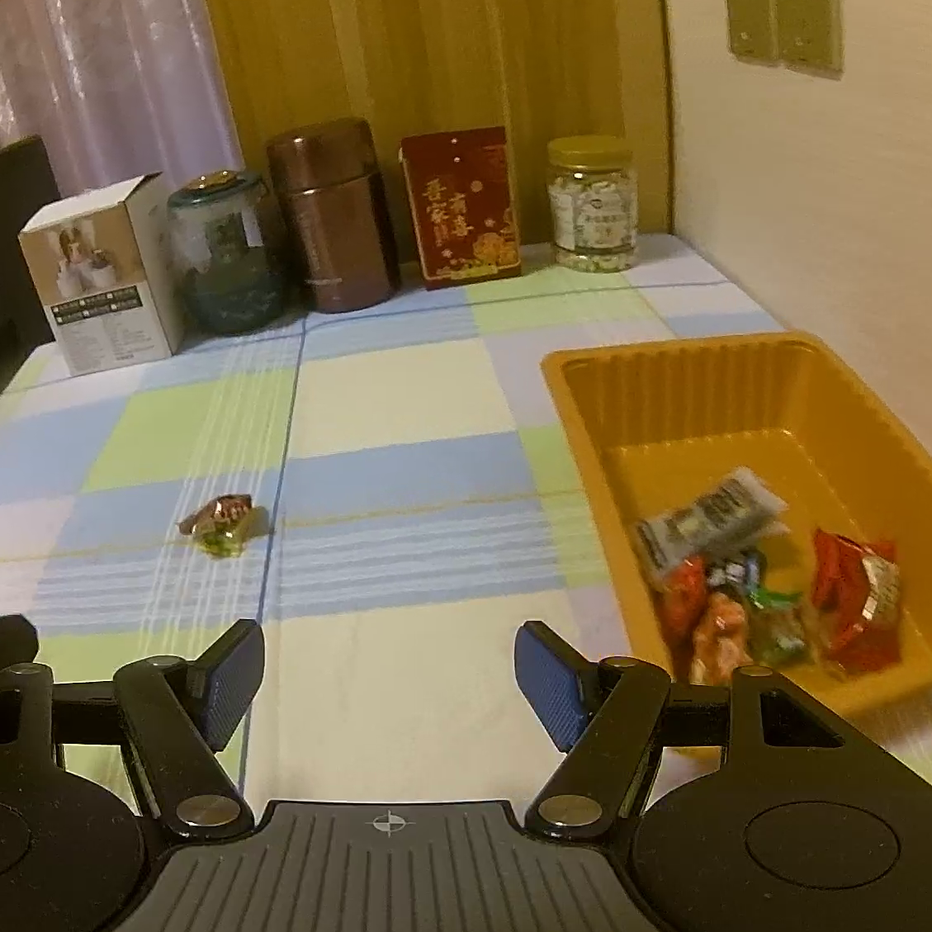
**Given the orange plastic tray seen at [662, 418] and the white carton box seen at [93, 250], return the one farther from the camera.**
The white carton box

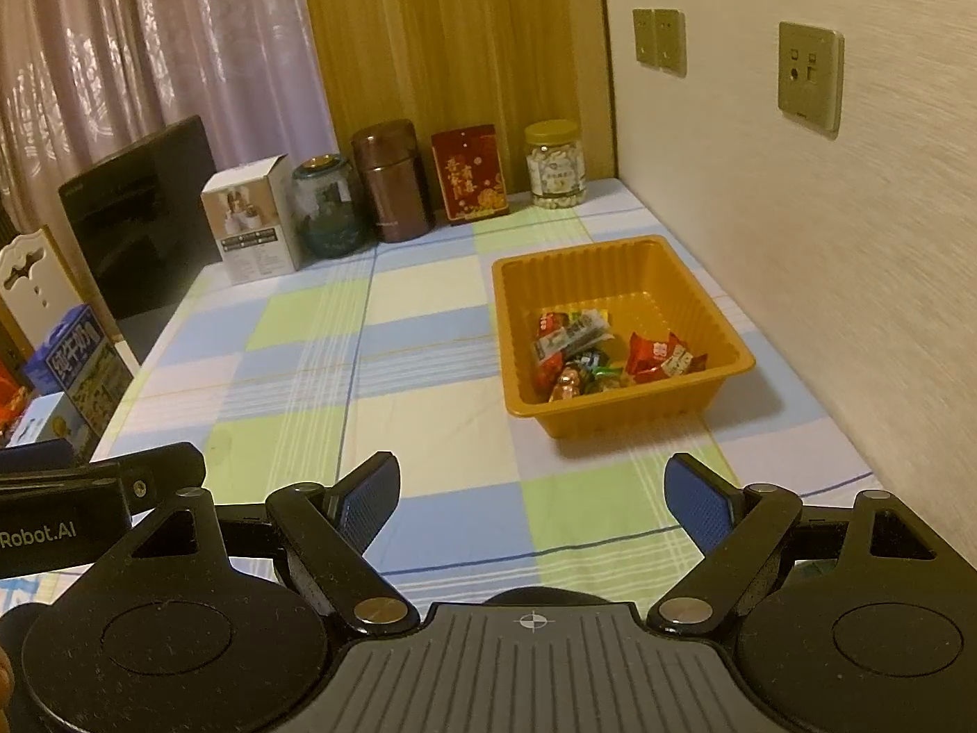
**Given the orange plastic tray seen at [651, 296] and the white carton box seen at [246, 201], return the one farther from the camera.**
The white carton box

